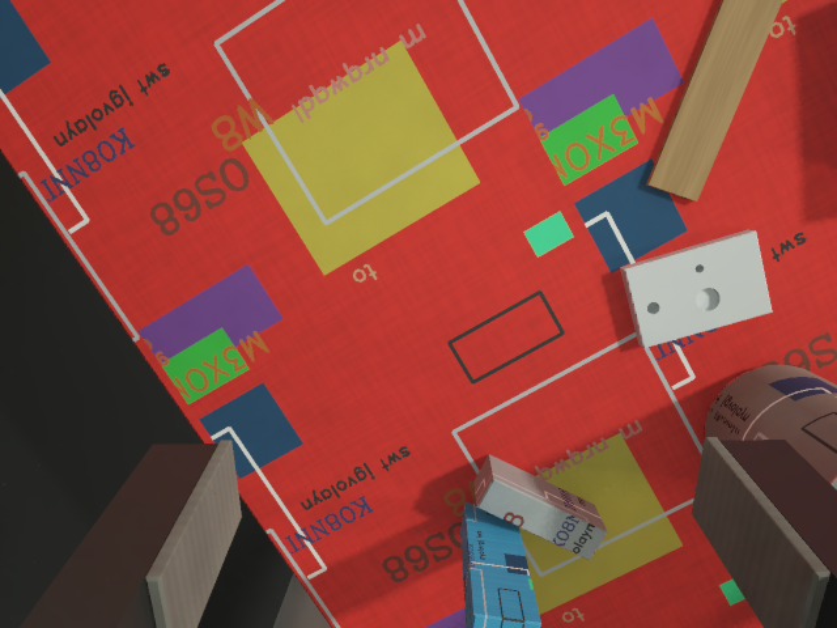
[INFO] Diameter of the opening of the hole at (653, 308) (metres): 0.007
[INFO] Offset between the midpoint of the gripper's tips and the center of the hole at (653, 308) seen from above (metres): 0.107
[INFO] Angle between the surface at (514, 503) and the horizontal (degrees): 0
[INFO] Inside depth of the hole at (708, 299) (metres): 0.004
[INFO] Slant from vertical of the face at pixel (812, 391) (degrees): 0
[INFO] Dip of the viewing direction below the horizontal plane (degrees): 78
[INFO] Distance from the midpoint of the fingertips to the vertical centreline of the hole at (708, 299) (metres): 0.135
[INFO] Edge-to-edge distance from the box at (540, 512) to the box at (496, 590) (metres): 0.005
